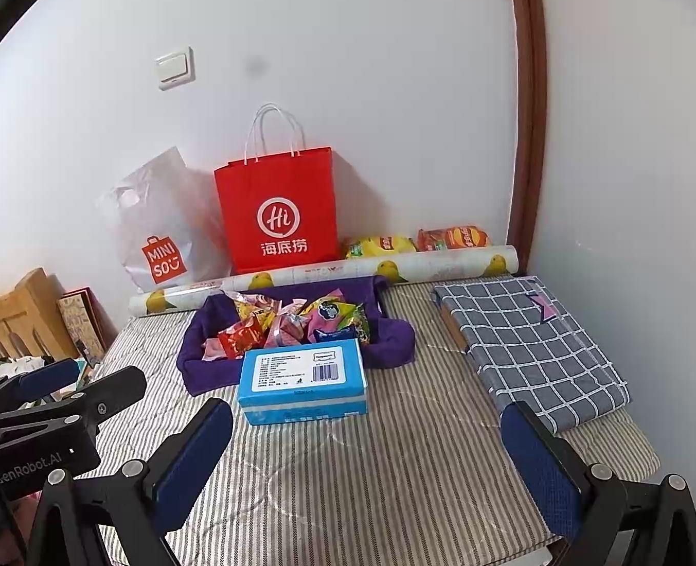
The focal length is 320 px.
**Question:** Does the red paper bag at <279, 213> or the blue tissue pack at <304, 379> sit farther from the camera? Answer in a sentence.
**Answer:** I think the red paper bag.

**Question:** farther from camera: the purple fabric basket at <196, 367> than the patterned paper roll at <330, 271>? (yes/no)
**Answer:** No

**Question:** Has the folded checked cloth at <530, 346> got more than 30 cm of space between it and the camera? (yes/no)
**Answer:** Yes

